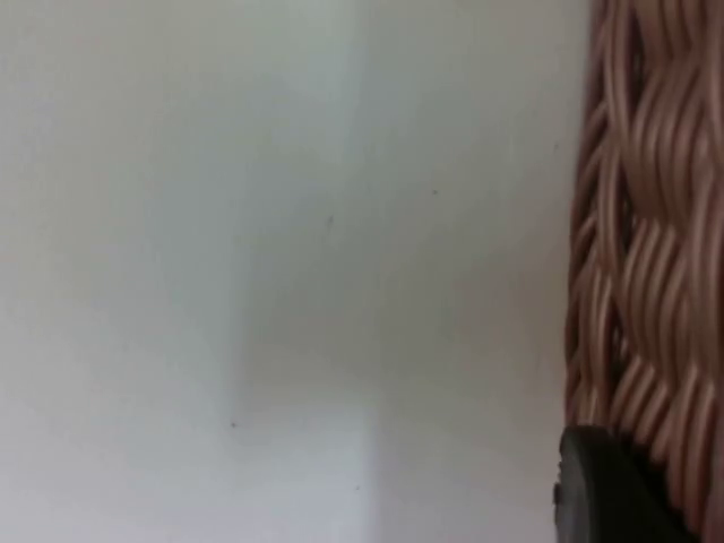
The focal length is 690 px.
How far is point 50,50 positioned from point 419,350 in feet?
0.276

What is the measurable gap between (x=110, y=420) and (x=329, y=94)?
0.070 meters

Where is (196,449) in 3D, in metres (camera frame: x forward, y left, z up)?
(0.131, 0.032, -0.031)

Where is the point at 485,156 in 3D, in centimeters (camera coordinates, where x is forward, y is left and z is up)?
(13.5, -2.3, 2.5)

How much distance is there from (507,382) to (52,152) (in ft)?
0.320

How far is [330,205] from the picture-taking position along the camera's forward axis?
5.05 inches

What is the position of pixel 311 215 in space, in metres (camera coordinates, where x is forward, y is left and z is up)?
(0.128, 0.010, 0.013)

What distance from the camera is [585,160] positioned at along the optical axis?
14.0 cm

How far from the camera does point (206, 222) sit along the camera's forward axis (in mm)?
123

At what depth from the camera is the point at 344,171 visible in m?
0.128

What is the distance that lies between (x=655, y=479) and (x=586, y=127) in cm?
6.8

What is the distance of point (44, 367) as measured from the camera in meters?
0.120

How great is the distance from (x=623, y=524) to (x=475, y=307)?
0.159 feet

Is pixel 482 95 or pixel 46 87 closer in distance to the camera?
pixel 46 87

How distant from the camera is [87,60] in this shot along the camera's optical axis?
0.112 m

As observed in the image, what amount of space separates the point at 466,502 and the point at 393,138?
8.0cm

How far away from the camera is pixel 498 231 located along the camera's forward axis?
5.49 inches

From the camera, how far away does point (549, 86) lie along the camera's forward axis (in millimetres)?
136

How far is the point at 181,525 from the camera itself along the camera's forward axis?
0.134 meters

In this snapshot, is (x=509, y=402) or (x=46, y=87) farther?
(x=509, y=402)

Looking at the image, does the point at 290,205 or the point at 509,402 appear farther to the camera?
the point at 509,402
